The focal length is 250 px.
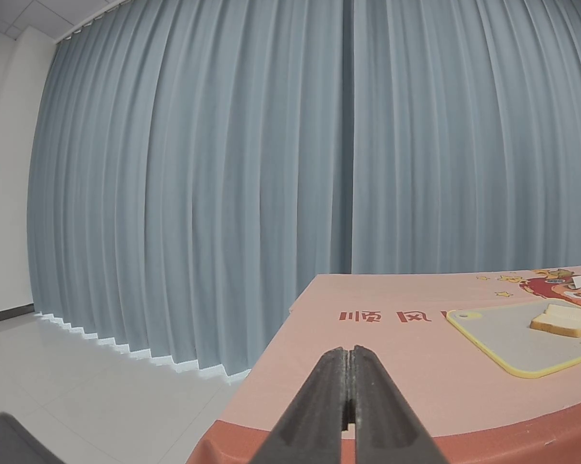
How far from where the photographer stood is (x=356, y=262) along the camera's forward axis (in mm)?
1119

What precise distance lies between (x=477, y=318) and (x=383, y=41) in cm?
142.3

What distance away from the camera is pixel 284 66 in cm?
120.7

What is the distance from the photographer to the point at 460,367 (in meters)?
0.20

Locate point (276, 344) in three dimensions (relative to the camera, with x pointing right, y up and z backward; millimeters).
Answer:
(-21, -139, -300)

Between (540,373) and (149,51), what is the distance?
221.5 centimetres

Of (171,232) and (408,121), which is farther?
(171,232)

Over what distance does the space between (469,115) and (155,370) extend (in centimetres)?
224.8

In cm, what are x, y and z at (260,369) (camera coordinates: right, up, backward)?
(-3.5, -14.3, -24.8)

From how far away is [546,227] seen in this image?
3.038 ft

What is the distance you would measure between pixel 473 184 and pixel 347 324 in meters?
1.09

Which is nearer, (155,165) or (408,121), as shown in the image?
(408,121)

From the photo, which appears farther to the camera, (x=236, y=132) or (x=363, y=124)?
(x=236, y=132)

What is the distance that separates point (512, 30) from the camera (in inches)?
33.89

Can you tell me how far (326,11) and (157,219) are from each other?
1.53m

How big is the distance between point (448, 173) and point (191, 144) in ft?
4.45

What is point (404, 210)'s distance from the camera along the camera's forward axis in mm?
1097

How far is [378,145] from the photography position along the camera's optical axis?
3.704 ft

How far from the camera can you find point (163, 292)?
1419 mm

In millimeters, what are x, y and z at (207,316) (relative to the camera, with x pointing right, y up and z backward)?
(-474, -466, -1368)

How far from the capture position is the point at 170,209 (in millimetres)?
1377
